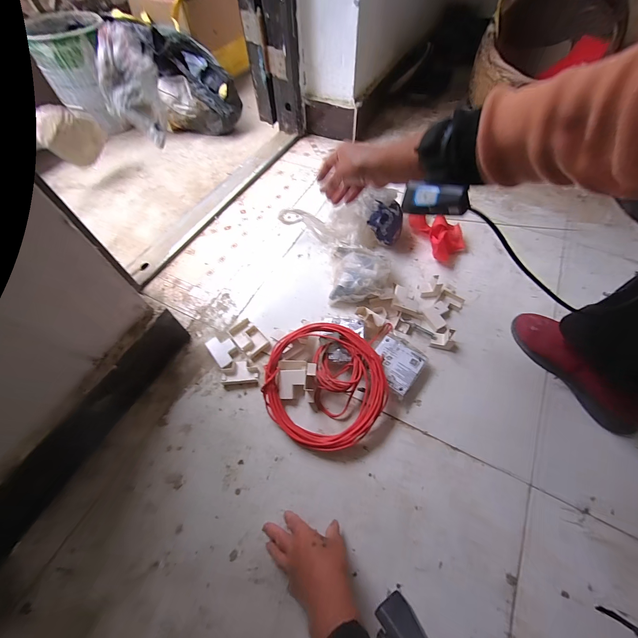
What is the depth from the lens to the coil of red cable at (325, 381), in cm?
50.7
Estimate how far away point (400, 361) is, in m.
0.524
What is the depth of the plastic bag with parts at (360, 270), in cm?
63.6
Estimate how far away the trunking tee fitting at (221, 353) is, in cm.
57.6
